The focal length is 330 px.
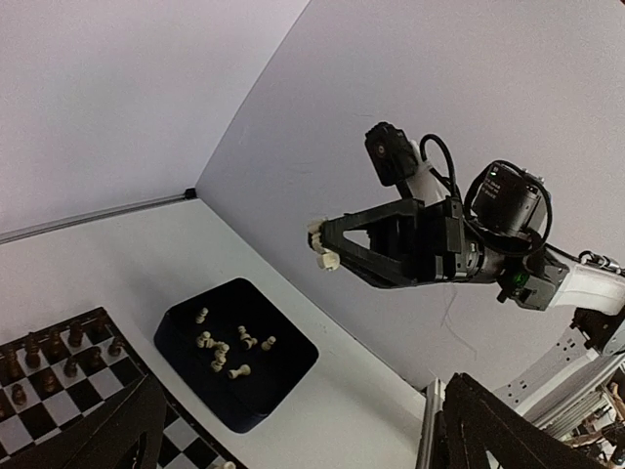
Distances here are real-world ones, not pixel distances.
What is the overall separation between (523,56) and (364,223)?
55.3 centimetres

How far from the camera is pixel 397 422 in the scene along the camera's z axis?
1.752 ft

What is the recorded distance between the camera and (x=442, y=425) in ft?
1.813

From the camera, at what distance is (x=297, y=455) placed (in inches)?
14.96

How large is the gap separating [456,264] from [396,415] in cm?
46.9

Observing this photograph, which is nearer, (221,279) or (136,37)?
(136,37)

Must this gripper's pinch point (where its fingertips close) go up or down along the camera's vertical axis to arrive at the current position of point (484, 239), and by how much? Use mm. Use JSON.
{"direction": "up", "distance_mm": 43}

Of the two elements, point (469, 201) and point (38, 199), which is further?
point (38, 199)

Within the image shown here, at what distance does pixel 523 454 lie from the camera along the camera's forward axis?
4.9 centimetres

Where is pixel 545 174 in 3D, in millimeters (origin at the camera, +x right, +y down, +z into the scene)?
(462, -104, 515)

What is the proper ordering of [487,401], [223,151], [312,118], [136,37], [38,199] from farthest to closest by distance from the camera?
[223,151]
[312,118]
[38,199]
[136,37]
[487,401]

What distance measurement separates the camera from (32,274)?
1.131 feet

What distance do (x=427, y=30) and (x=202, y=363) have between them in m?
0.680

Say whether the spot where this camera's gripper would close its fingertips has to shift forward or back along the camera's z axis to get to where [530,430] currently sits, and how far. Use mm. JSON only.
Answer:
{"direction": "back", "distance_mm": 37}

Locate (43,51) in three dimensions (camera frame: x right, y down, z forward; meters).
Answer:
(-0.304, -0.208, 0.267)

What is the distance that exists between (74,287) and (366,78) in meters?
0.625

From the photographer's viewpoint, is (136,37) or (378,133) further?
(136,37)

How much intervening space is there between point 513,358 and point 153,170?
86.6 centimetres

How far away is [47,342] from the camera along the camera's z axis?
0.283 m

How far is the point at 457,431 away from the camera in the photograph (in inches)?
3.17

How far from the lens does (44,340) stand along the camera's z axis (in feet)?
0.927

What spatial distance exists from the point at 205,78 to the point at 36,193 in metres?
0.358

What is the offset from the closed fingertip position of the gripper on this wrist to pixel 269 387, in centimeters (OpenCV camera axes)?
(-5.1, 18.2, 36.1)

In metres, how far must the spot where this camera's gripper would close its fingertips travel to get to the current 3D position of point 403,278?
0.164

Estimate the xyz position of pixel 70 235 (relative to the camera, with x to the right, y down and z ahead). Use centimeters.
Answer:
(-36.9, 1.1, 44.0)

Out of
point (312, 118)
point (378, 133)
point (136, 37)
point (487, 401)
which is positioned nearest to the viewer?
point (487, 401)

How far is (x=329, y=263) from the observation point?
0.242 meters
